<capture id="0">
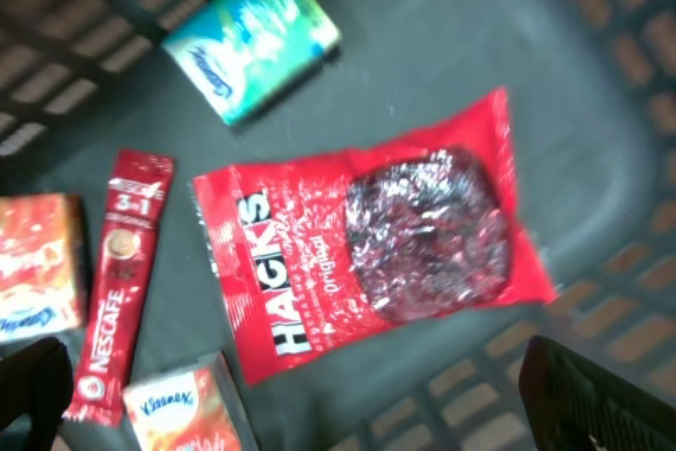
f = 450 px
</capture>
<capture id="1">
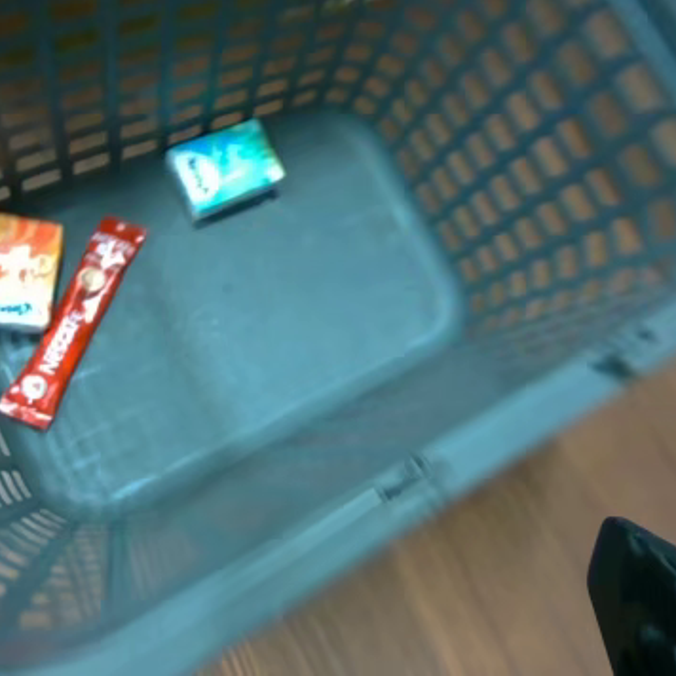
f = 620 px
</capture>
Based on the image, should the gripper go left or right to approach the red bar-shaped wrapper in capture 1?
left
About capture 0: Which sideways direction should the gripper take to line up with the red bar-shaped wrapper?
left
